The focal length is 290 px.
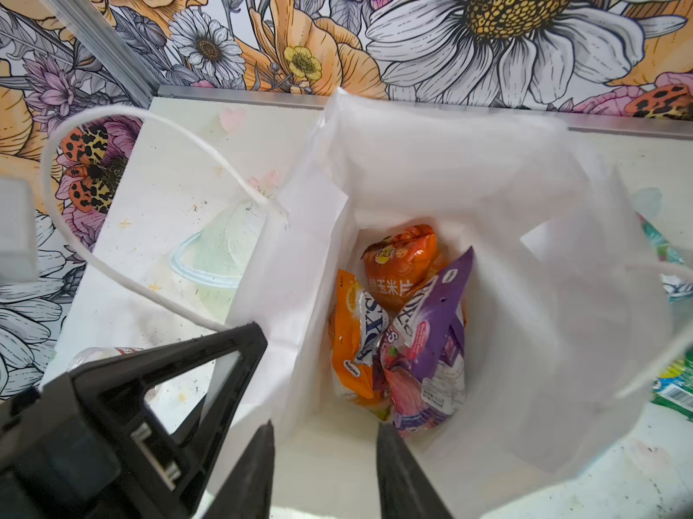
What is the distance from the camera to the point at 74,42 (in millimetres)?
467

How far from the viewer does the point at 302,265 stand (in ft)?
0.593

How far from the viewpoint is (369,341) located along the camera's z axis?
0.290 m

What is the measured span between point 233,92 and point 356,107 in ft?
1.602

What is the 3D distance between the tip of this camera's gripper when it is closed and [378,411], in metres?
0.225

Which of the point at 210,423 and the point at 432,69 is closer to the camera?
the point at 210,423

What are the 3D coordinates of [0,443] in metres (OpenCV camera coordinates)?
(-0.108, 0.053, 0.079)

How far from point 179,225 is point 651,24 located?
63.5 centimetres

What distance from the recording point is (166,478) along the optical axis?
0.100 m

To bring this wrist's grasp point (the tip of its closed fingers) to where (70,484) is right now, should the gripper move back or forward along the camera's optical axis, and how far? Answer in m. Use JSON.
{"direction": "back", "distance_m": 0.024}

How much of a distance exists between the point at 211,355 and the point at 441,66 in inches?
18.21

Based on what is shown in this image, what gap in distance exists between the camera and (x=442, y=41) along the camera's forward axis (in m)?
0.400

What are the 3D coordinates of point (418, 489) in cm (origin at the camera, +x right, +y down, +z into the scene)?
(1.6, 4.7, 6.3)

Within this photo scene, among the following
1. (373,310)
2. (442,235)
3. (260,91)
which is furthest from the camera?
(260,91)

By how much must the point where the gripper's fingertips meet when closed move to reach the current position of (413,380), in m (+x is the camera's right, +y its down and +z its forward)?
(0.063, 0.039, 0.149)

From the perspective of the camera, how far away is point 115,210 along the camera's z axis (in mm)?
502

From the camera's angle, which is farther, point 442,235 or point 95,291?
point 95,291

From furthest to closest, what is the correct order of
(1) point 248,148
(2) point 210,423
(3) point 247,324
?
1. (1) point 248,148
2. (3) point 247,324
3. (2) point 210,423

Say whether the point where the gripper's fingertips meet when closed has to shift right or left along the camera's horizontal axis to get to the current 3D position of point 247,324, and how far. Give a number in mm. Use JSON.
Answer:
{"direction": "left", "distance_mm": 46}

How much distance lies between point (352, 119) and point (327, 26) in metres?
0.325

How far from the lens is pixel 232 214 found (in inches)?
18.36

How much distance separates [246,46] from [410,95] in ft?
0.885

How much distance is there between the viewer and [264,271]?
6.44 inches

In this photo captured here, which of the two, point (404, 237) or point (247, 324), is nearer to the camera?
point (247, 324)

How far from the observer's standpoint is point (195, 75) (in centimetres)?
55.1

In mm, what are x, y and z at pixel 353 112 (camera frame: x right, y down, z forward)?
(3, -78, 170)

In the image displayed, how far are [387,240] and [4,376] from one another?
647 millimetres
